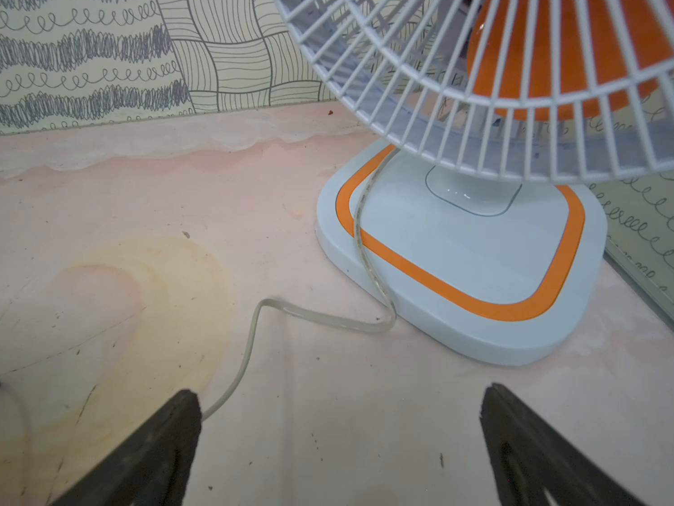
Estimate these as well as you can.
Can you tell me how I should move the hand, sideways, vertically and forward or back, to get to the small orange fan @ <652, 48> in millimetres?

right by 89, up by 92, forward by 37

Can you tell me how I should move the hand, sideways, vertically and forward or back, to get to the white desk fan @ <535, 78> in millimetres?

right by 68, up by 85, forward by 54

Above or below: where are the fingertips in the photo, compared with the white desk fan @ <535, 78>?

below

